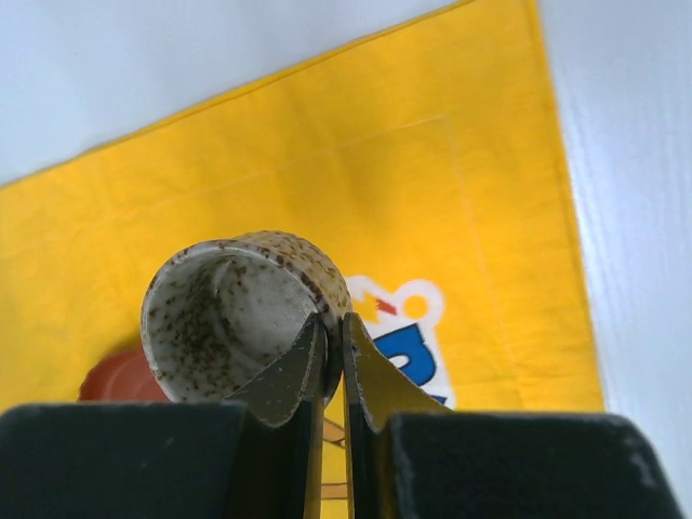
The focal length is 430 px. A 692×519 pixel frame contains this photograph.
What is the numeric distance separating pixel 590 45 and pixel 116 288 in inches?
12.43

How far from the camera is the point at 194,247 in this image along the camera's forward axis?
0.452 feet

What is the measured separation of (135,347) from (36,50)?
7.88 inches

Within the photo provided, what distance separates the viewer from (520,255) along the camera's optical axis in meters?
0.231

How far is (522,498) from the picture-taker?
30mm

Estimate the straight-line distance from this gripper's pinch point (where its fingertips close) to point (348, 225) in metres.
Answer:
0.105

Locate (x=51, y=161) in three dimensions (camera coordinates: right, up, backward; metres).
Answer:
(-0.191, 0.066, -0.272)

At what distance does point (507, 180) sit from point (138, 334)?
26.9 cm

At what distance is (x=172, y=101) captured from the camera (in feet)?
0.789

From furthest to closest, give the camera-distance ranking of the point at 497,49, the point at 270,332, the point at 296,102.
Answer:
1. the point at 296,102
2. the point at 497,49
3. the point at 270,332

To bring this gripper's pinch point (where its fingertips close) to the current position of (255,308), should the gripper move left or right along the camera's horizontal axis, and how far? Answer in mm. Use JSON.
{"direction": "left", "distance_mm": 34}

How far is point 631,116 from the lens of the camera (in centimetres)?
19.9

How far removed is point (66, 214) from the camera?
0.926 feet

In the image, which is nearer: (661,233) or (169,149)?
(661,233)

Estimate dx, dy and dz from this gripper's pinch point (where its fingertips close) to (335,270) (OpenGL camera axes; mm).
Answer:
(0, 17, -5)

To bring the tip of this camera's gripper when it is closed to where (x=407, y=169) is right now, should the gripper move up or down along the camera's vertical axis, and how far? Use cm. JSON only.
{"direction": "up", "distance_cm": 7.0}

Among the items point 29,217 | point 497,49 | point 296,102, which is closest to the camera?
point 497,49

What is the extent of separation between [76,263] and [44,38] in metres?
0.142

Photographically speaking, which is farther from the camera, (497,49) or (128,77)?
(128,77)

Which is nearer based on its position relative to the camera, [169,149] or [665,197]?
[665,197]

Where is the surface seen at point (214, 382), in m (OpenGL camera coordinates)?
(-0.051, -0.047, -0.166)

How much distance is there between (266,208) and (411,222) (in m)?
0.085

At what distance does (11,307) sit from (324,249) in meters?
0.261

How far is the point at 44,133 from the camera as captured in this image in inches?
10.42

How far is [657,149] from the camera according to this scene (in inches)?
7.94

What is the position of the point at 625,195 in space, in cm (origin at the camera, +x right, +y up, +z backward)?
(14.1, 3.4, -21.1)

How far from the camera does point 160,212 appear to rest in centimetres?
26.7
